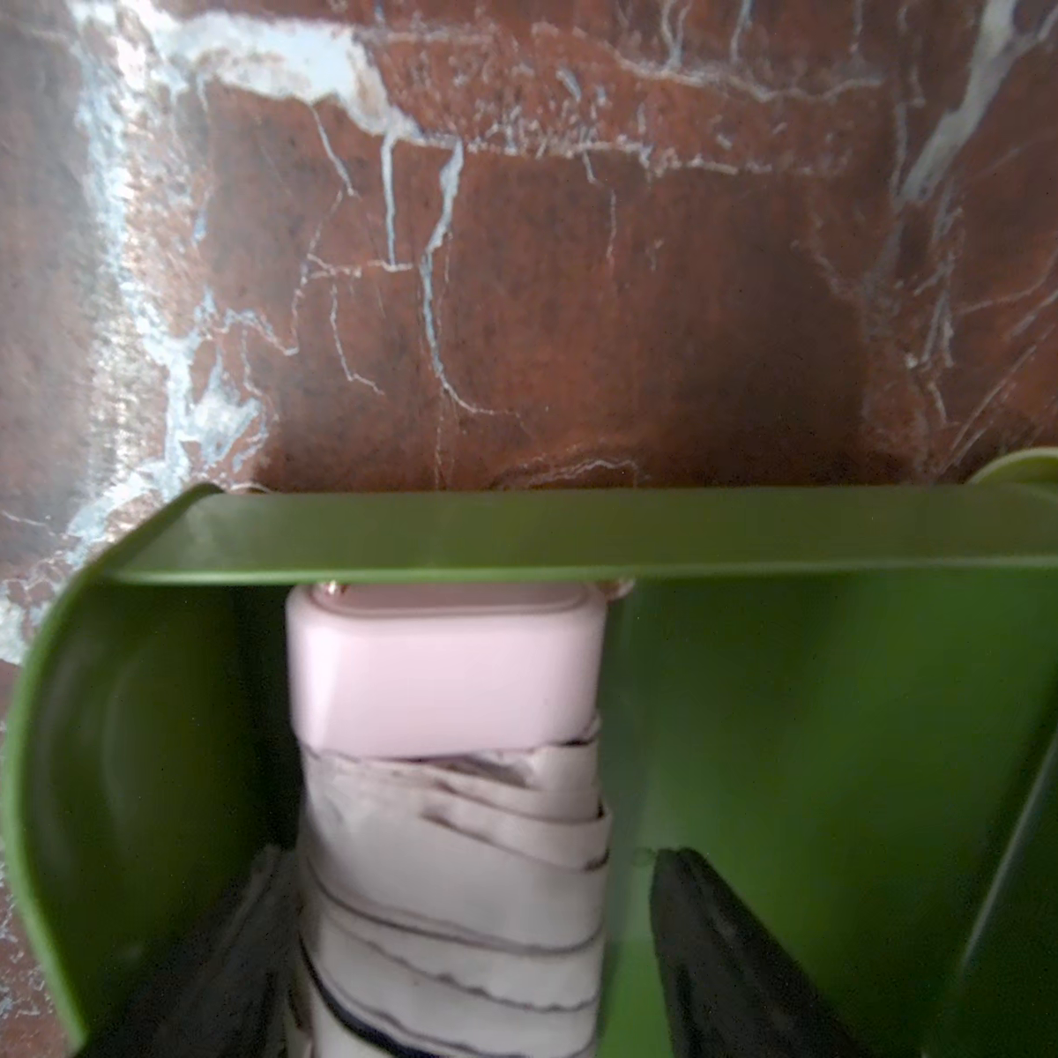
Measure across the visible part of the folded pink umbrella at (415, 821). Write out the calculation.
Actual size ≈ 5.3 cm
Opposite edges: (299, 822), (611, 820)
Size in pixels = √((611 − 299)² + (822 − 820)²) = 312 px
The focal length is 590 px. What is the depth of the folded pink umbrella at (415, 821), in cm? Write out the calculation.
Depth = focal length × actual size / size in pixels = 590 × 5.3 / 312 = 10.0 cm
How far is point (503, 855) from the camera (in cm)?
9.7
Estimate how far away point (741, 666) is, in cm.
13.1
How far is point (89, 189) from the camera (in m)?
0.100
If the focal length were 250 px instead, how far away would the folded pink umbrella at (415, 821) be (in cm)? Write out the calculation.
Depth = focal length × actual size / size in pixels = 250 × 5.3 / 312 = 4.2 cm
